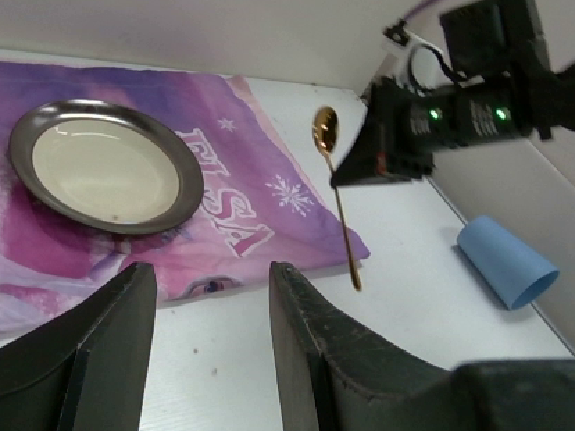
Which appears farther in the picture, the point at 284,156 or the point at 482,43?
the point at 284,156

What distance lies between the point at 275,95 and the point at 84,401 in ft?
2.97

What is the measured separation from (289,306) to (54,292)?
0.42 m

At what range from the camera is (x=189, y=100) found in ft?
2.63

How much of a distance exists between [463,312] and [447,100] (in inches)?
14.68

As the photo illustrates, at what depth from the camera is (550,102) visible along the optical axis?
42.9 cm

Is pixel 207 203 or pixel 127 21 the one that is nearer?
pixel 207 203

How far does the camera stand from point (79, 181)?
1.906 ft

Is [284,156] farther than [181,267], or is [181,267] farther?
[284,156]

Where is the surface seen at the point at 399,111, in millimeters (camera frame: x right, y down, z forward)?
(103, -97, 519)

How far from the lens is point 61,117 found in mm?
622

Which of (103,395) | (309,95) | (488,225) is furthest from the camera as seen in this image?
(309,95)

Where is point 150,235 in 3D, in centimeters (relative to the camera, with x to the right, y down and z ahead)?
(-15.0, 2.2, 58.3)

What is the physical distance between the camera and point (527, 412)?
3.4 centimetres

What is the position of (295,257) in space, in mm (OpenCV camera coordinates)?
(8, 50, 658)

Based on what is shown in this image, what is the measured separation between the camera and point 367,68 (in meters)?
1.09

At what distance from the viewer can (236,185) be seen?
0.71 meters

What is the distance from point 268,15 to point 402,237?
41.0 centimetres

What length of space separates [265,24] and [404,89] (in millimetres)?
436

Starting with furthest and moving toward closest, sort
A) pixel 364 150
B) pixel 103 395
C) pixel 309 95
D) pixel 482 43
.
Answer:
pixel 309 95, pixel 364 150, pixel 482 43, pixel 103 395

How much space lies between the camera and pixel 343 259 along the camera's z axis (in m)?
0.70

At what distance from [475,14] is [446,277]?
1.438 ft

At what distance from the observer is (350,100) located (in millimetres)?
1074
